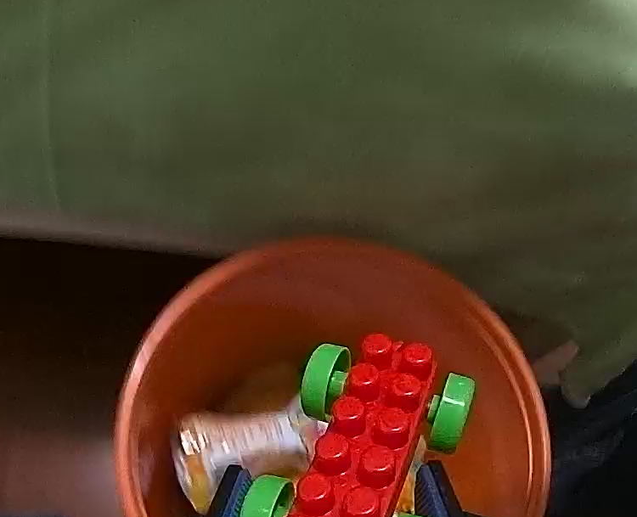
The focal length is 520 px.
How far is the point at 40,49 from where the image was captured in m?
0.198

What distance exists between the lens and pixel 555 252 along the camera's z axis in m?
0.300

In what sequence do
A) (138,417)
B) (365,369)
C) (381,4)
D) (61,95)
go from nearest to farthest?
(365,369), (381,4), (61,95), (138,417)

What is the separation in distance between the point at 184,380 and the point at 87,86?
0.194 meters

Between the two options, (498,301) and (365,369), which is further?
(498,301)

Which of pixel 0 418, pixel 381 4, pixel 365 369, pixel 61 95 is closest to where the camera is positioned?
pixel 365 369

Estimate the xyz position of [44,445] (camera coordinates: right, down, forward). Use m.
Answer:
(-0.274, 0.173, 0.442)

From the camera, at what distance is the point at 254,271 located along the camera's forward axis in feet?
0.960

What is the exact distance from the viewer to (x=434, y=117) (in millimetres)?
230

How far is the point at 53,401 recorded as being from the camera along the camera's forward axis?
18.36 inches

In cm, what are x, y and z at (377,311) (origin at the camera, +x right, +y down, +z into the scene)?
(4.0, 3.6, 35.0)

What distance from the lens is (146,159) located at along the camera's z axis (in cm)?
25.8

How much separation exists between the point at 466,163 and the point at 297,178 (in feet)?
0.280

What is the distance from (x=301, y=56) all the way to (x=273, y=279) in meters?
0.143

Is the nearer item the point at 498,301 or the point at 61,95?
the point at 61,95

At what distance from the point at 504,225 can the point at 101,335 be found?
1.361 feet

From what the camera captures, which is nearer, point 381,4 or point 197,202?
point 381,4

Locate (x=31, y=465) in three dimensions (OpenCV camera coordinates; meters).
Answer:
(-0.286, 0.190, 0.428)

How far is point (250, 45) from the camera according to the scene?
206mm

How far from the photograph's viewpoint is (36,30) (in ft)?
0.621

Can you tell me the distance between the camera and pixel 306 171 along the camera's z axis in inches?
10.38

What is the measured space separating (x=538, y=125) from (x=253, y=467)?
268 mm
